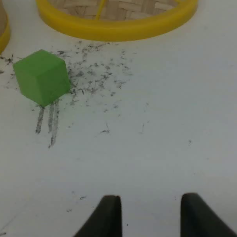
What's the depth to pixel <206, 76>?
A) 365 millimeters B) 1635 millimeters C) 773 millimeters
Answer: A
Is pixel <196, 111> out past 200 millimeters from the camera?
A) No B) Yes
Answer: B
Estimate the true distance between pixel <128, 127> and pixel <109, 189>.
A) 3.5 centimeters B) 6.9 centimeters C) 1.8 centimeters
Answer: B
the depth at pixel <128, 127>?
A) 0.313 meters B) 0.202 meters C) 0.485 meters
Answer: A
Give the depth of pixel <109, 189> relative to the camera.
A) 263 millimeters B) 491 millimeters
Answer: A
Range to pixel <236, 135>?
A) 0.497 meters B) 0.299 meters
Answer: B
